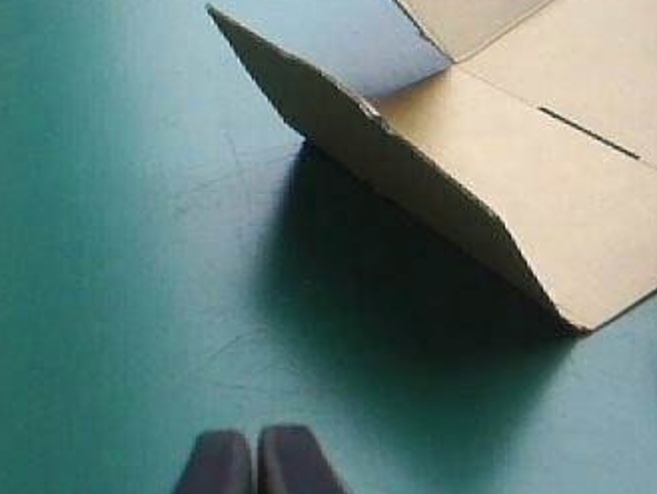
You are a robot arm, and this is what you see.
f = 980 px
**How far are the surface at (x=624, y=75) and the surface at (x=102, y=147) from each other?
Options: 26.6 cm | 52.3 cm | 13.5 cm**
26.6 cm

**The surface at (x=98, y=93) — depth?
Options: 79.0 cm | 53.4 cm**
53.4 cm

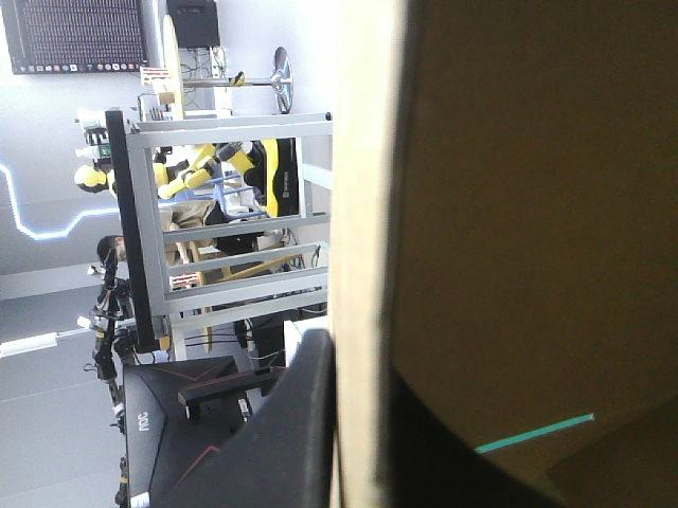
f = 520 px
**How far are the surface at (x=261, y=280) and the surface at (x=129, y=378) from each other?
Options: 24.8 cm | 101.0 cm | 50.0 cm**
50.0 cm

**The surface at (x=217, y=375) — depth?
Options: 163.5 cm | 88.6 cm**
163.5 cm

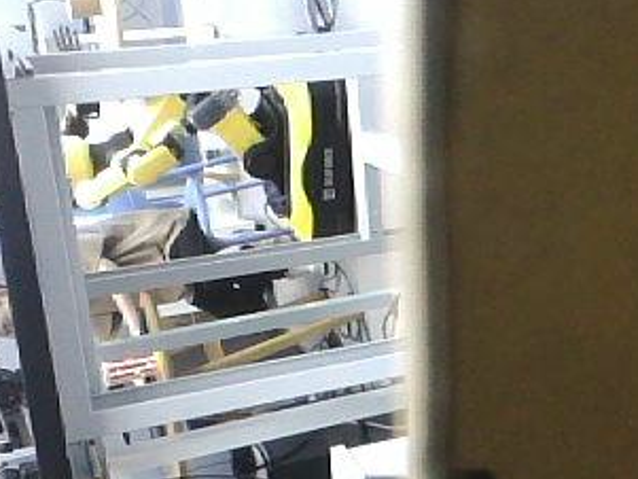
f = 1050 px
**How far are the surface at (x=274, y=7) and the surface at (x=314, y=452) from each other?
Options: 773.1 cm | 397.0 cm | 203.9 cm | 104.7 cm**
203.9 cm

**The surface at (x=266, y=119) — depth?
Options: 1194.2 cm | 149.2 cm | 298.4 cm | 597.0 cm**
298.4 cm

